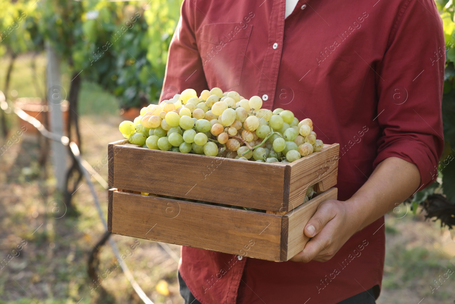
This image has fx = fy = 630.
Operator: What's the biggest dimension of the wooden crate near 213,224?
1) 481 mm
2) 334 mm
Robot: 2
Operator: For a 160 mm opening, is the wooden slat near 200,177 narrow enough?
1) No
2) Yes
Robot: 2
Operator: Any idea how wide the shirt cuff is?
1) 208 mm
2) 24 mm
3) 101 mm
4) 49 mm
Robot: 3
Operator: Length of the wooden slat near 200,177 (longest side)?
1) 288 mm
2) 132 mm
3) 195 mm
4) 89 mm
Robot: 1
Operator: Looking at this photo, is the wooden slat near 200,177 or the shirt pocket farther from where the picture was taken?
1) the shirt pocket
2) the wooden slat
Robot: 1
